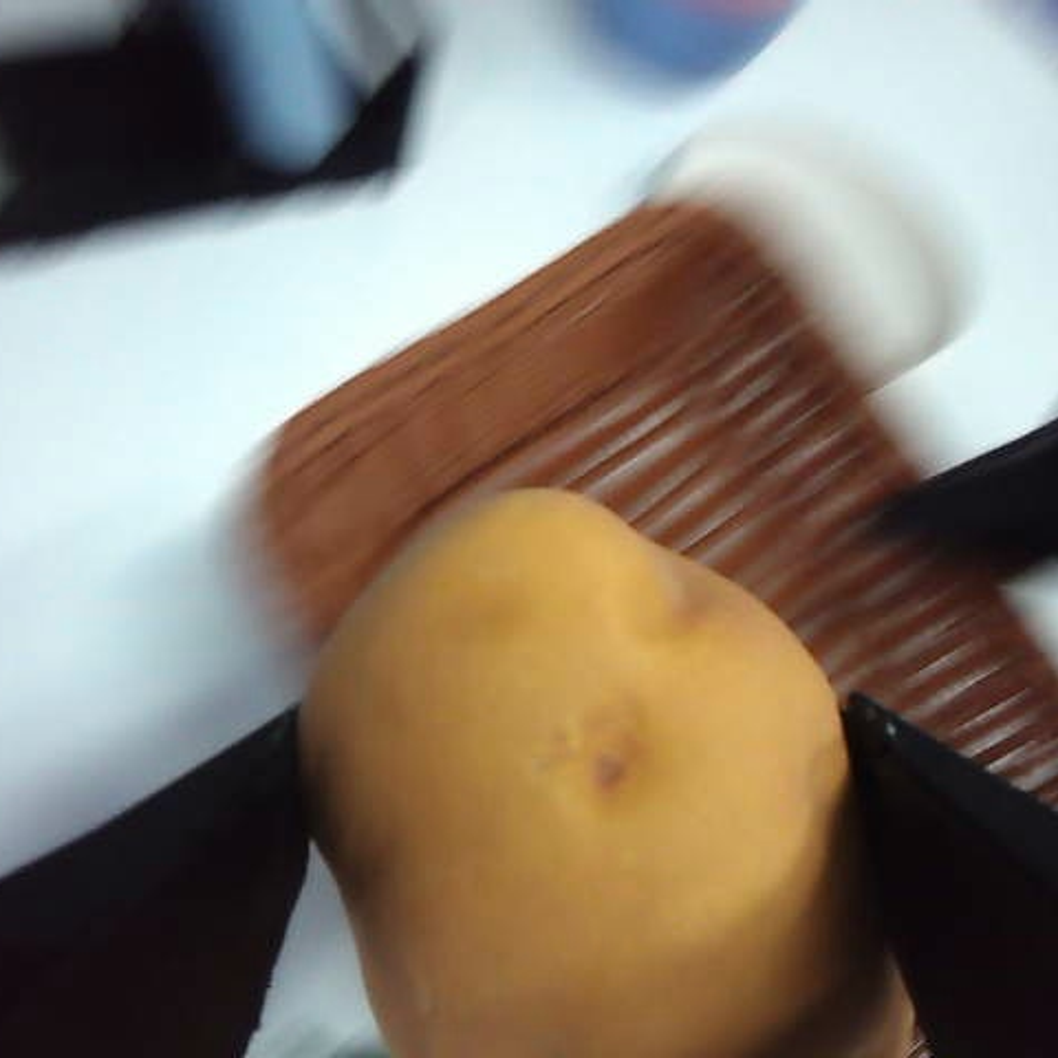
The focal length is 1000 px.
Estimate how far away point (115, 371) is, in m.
0.42
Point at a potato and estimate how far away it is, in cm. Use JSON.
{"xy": [574, 750], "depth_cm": 9.9}
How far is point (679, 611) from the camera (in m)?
0.11
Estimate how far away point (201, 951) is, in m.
0.10
